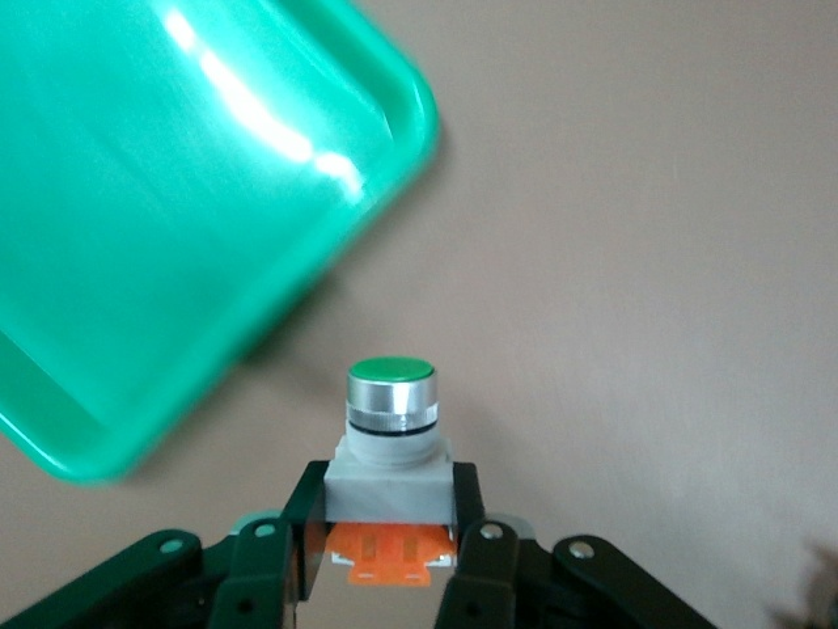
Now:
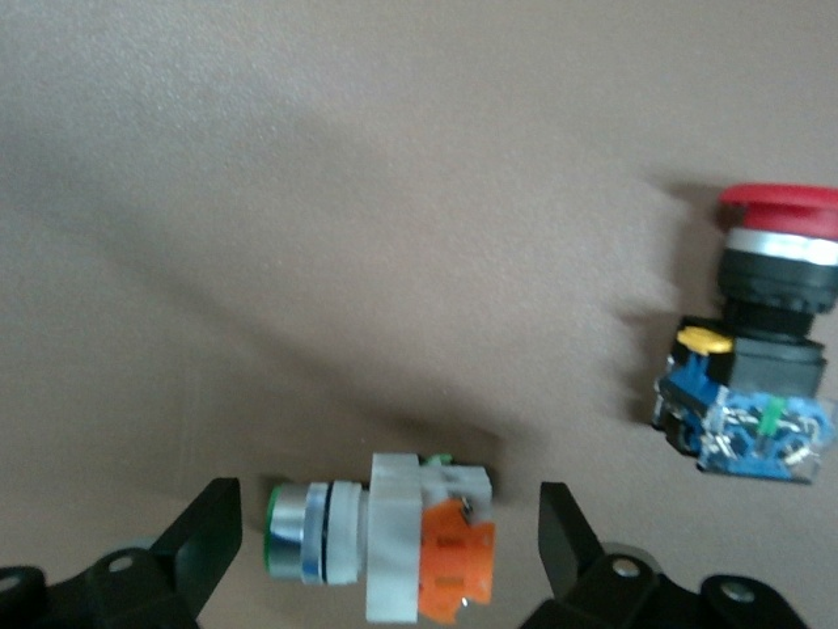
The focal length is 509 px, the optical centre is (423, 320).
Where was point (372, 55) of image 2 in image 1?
[669, 449]
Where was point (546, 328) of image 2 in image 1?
[727, 605]
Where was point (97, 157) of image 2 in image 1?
[512, 470]
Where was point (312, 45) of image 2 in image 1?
[640, 438]
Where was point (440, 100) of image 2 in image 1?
[698, 477]
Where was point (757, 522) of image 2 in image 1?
out of view
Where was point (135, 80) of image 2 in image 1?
[544, 437]
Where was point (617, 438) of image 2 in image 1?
out of view
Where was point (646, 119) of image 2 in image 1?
[807, 508]
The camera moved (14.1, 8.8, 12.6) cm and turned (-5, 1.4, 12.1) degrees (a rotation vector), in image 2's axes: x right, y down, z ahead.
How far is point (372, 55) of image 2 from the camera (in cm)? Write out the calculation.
Same point in image 1: (669, 449)
Lens distortion: small
Corrected for the turn = (669, 449) rotated by (5, -1.4, -12.1) degrees = (667, 350)
Disparity in x = 667 - 372 = 295 px
Pixels from centre = 667 - 423 = 244 px
Depth = (focal length * move right - pixels from centre * move ahead) / disparity = (509 * 14.1 - 244 * 12.6) / 295 = (7176.9 - 3074.4) / 295 = 4102.5 / 295 = 13.9 cm
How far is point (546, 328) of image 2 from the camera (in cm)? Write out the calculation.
Same point in image 1: (727, 605)
Lens distortion: small
Corrected for the turn = (727, 605) rotated by (5, -1.4, -12.1) degrees = (745, 482)
Disparity in x = 745 - 546 = 199 px
Pixels from centre = 745 - 423 = 322 px
Depth = (focal length * move right - pixels from centre * move ahead) / disparity = (509 * 14.1 - 322 * 12.6) / 199 = (7176.9 - 4057.2) / 199 = 3119.7 / 199 = 15.7 cm
